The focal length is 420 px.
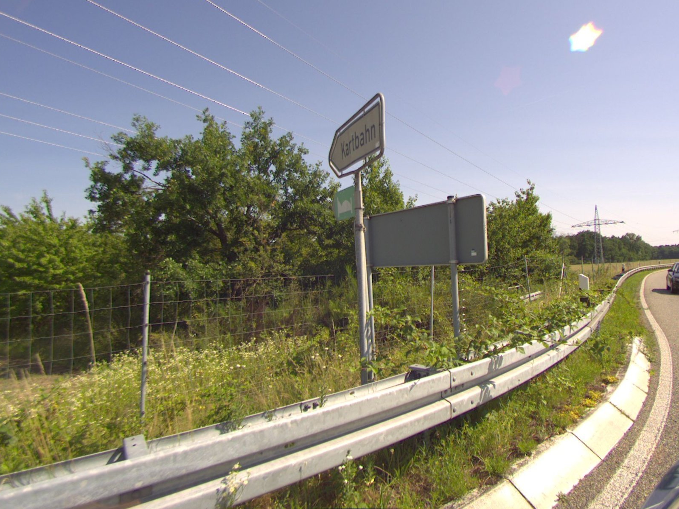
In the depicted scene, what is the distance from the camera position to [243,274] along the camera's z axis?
11067 mm

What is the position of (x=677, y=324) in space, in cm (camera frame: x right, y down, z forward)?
(752, 150, 911)

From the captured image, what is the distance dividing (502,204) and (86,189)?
17891 mm

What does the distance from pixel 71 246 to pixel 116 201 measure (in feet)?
18.4

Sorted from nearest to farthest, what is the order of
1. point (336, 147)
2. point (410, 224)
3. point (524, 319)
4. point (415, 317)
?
point (336, 147)
point (410, 224)
point (415, 317)
point (524, 319)

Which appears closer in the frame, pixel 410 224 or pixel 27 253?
pixel 410 224

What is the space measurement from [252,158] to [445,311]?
833cm

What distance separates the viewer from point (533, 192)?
20537mm

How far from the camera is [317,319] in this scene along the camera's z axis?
1006 centimetres

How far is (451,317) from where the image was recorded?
34.6 feet

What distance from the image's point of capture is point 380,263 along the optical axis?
6292 millimetres

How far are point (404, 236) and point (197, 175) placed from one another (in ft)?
30.2

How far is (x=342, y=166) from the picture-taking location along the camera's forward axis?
3.85m

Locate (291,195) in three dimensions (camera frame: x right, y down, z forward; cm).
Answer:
(-149, -177, 1321)

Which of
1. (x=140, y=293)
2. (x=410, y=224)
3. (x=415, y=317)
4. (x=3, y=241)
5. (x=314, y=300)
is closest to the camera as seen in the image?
(x=410, y=224)

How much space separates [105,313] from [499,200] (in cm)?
1824

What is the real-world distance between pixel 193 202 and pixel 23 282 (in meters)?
10.1

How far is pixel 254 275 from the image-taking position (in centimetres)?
1271

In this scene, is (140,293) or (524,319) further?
(140,293)

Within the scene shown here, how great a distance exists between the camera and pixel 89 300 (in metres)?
14.6

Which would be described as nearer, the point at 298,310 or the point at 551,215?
the point at 298,310

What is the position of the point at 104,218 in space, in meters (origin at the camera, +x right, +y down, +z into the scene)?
(-8.02, -1.19, 14.71)

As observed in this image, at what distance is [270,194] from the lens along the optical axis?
14.4 m
